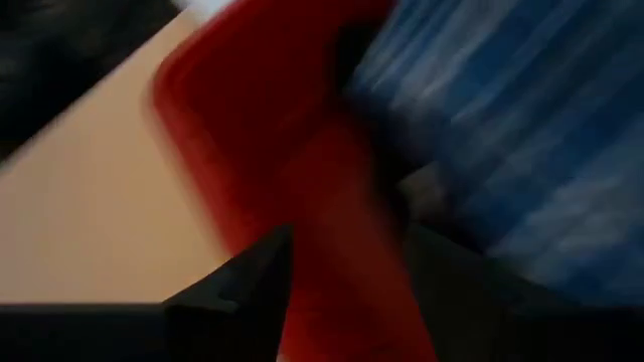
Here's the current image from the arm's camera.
Along the viewing direction, how far away is the surface at <428, 250>?
Options: 89mm | 41mm
Answer:
89mm
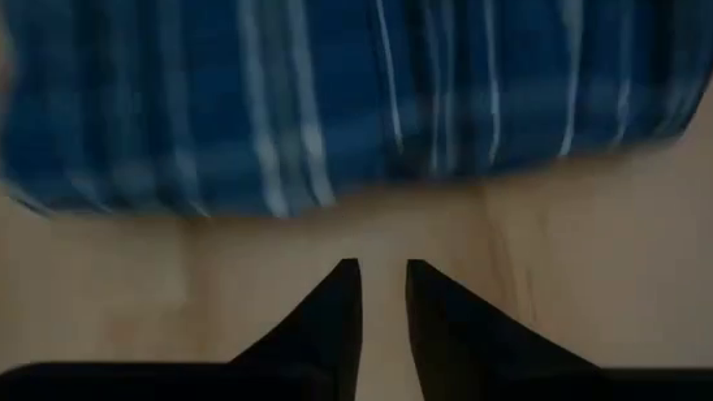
Along the viewing direction, how far away is the surface at <526, 345>?
Options: 63mm | 31mm | 15mm
Answer:
63mm
